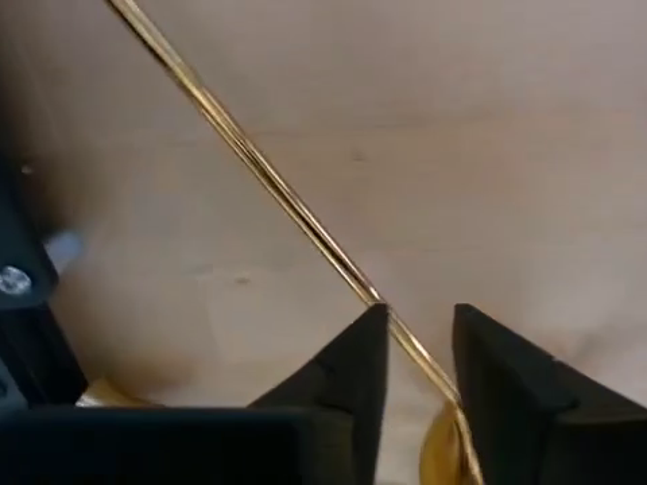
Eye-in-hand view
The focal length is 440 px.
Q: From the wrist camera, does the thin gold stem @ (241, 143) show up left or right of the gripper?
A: I'd say left.
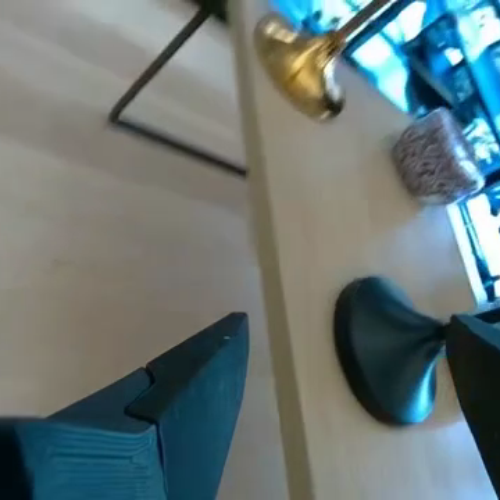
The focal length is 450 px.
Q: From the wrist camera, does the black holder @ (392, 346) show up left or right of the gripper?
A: I'd say right.
